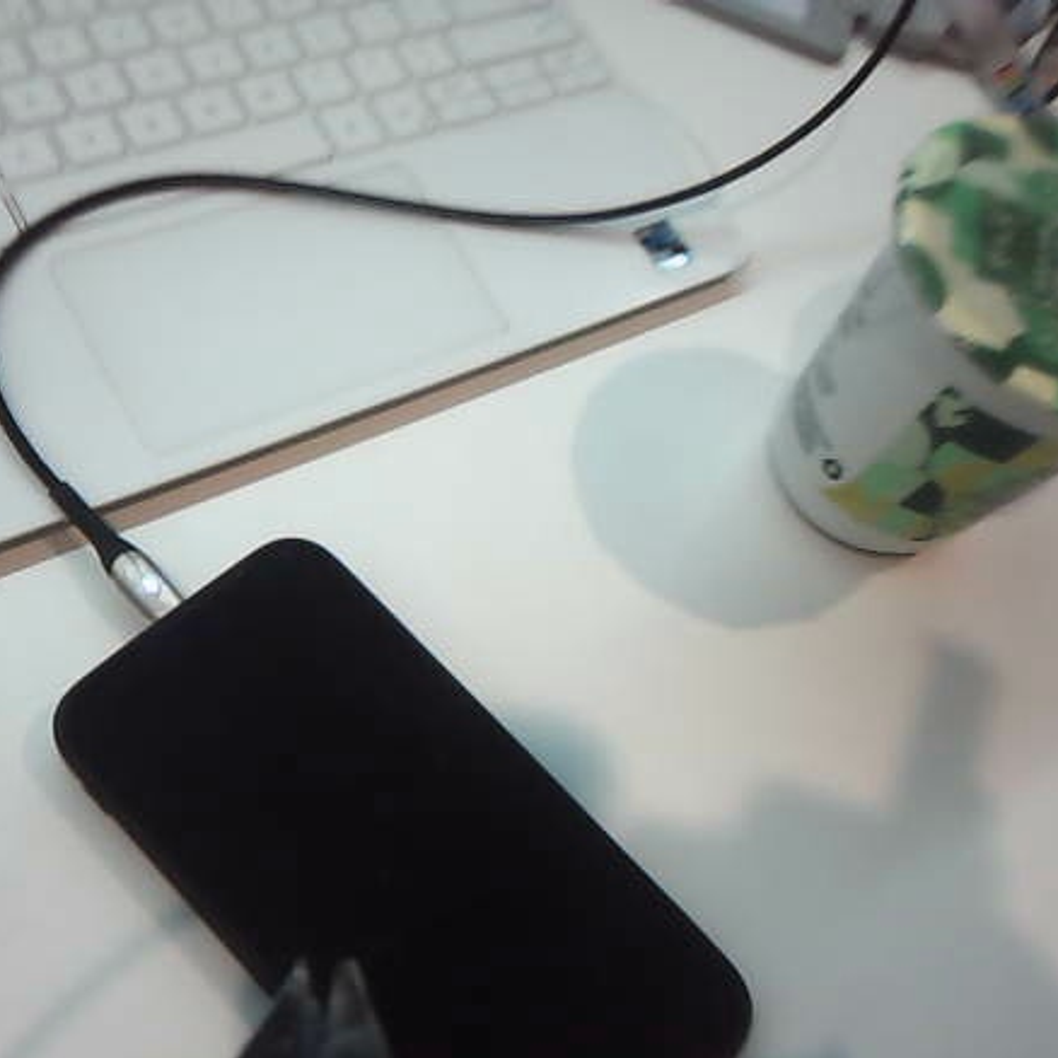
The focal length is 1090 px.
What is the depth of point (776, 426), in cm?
32.4
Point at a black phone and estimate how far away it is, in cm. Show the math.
Position in the image: (329, 798)
Edge pixels: (320, 970), (534, 761)
Apparent size = √((534 − 320)² + (970 − 761)²) = 299 px
True size ≈ 6.9 cm
Depth = focal length × true size ÷ apparent size = 1090 × 6.9 ÷ 299 = 25.2 cm
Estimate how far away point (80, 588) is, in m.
0.273
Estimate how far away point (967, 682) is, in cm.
31.3
